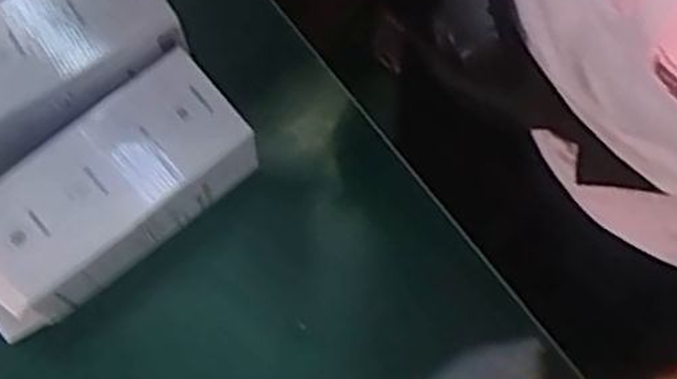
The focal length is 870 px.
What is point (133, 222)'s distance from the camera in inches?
19.35

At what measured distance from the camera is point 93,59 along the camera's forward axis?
52.2 cm

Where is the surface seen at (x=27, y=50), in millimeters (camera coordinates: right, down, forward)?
(-185, -83, 515)

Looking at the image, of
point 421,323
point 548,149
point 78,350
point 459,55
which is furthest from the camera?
point 421,323

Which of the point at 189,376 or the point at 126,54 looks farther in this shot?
the point at 189,376

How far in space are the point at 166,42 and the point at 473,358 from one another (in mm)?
260

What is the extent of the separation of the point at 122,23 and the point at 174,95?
0.058 metres

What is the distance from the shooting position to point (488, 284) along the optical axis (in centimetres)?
65.0

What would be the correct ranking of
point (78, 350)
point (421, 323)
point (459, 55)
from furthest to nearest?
point (421, 323)
point (78, 350)
point (459, 55)

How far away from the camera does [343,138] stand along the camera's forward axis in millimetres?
604

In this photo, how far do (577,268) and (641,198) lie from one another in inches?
8.25

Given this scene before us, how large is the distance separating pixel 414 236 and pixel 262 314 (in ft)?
0.410

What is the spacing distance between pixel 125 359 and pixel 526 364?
273 mm

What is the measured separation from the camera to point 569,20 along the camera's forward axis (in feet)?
1.050

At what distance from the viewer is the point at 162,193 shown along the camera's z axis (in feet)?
1.631

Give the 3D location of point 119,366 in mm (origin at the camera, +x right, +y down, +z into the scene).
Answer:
(-150, 121, 589)

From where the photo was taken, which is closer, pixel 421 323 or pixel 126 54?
pixel 126 54

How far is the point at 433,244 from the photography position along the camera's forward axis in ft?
2.100

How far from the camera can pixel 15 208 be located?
48.9 centimetres

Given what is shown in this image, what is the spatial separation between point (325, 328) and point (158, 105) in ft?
0.713

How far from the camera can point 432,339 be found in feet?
2.135

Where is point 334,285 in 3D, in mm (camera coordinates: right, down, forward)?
(-3, 70, 631)
